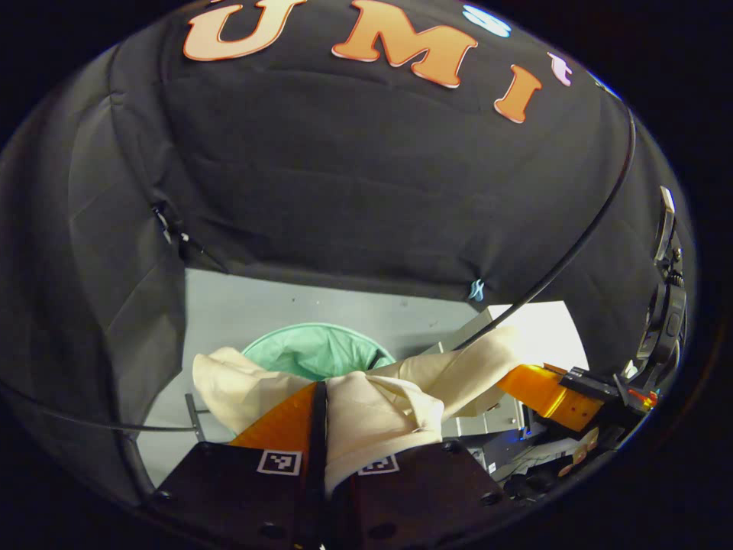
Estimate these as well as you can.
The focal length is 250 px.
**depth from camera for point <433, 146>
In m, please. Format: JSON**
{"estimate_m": 0.612}

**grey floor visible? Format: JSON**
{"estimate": true}

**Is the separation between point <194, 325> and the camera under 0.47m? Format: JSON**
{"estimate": false}

